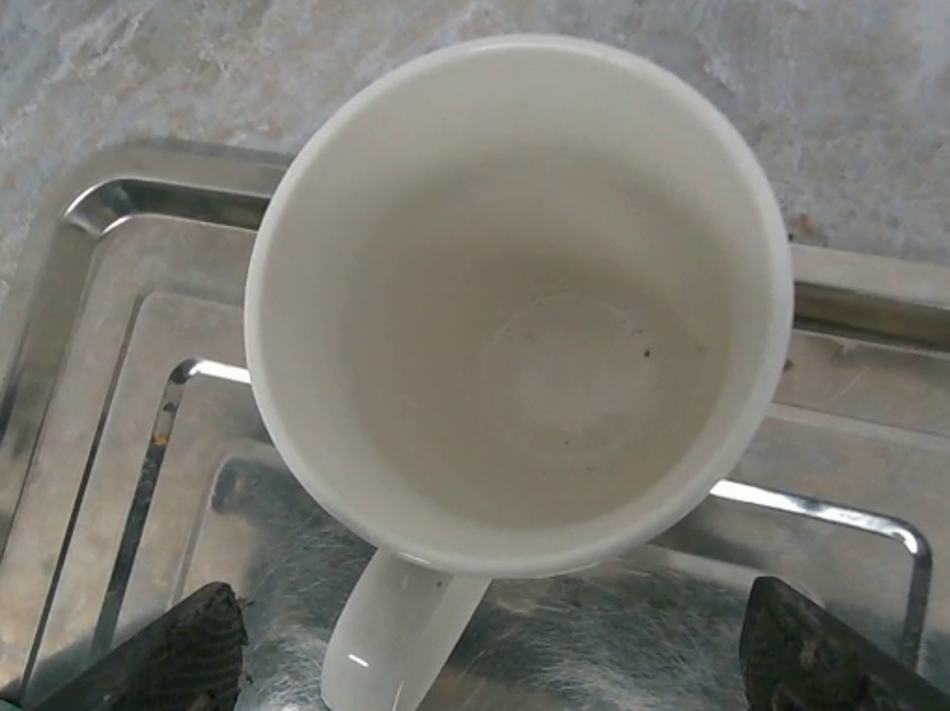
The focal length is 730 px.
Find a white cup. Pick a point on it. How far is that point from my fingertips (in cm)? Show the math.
Where the fingertips would meet: pixel (493, 620), depth ≈ 9.5 cm
White cup: pixel (521, 292), depth ≈ 19.9 cm
Forward = object depth − fingertip depth = 19.9 − 9.5 = 10.4 cm
Right of the fingertips ≈ 1.0 cm
Down from the fingertips ≈ -5.1 cm
Straight-line distance = √(forward² + right² + down²) = √(10.4² + 1.0² + (-5.1)²) = 11.6 cm
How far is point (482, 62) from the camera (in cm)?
11.6
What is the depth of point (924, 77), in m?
0.20
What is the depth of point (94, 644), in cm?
22.2
